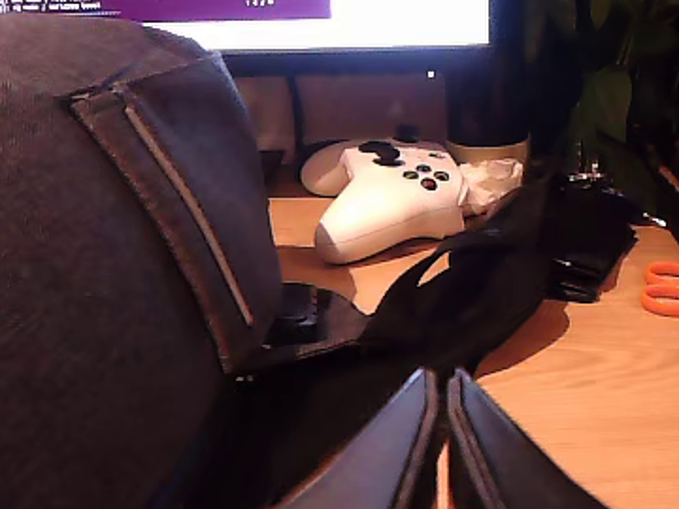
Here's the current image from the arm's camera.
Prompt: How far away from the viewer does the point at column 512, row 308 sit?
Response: 17.4 in

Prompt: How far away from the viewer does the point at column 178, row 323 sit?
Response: 12.3 in

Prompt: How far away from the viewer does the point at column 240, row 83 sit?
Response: 25.7 in

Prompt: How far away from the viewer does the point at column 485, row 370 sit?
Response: 17.3 in

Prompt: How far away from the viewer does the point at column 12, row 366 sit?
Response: 9.4 in

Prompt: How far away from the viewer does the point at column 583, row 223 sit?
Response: 20.8 in

